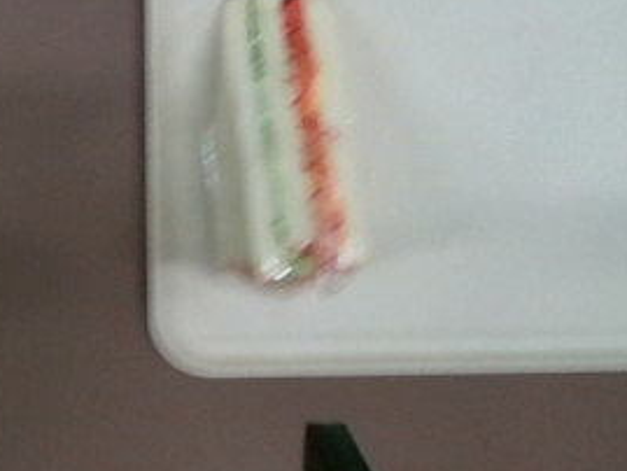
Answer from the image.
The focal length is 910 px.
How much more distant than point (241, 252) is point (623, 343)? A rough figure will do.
~111 millimeters.
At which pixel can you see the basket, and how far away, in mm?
Basket not found.
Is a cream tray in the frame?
Yes.
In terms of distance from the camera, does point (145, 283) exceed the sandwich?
Yes.
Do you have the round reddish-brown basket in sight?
No.
